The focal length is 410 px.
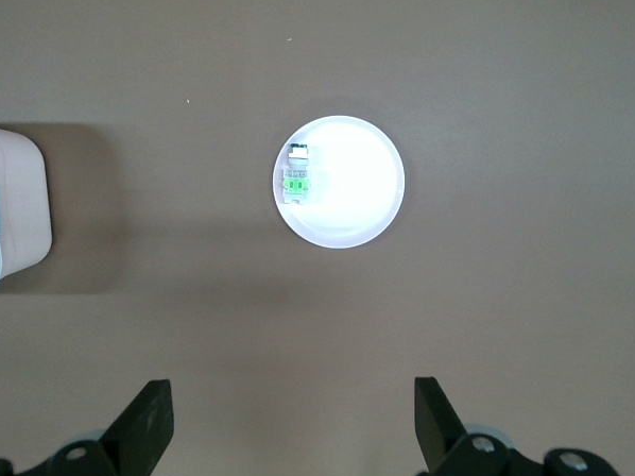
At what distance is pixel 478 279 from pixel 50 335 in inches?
26.38

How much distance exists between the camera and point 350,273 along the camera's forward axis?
2.010 feet

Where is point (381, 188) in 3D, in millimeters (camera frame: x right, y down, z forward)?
(92, -71, 587)

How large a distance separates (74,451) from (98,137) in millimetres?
595

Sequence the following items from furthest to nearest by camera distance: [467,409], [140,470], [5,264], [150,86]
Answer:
1. [467,409]
2. [150,86]
3. [5,264]
4. [140,470]

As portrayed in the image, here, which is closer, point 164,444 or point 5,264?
point 164,444

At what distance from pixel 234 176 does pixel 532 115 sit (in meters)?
0.431

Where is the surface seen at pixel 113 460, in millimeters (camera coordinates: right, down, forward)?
(-55, 60, 111)

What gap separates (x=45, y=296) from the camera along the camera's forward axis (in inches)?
25.25

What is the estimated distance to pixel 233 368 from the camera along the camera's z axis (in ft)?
2.112

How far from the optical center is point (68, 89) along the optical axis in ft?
1.940

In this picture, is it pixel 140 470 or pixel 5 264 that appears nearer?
pixel 140 470

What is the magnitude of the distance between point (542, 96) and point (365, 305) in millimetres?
387

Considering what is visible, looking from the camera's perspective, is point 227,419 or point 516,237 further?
point 227,419

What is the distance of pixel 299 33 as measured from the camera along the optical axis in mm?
565

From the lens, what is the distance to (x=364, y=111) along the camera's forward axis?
577 millimetres

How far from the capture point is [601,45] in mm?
549

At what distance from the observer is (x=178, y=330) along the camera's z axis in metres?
0.639

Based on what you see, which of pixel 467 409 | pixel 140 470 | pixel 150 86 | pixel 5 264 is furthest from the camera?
pixel 467 409

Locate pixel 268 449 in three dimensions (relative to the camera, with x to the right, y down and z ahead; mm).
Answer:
(-80, 343, 663)

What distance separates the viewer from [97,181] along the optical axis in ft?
2.001

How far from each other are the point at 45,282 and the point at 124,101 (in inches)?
12.07

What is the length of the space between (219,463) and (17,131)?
0.602m
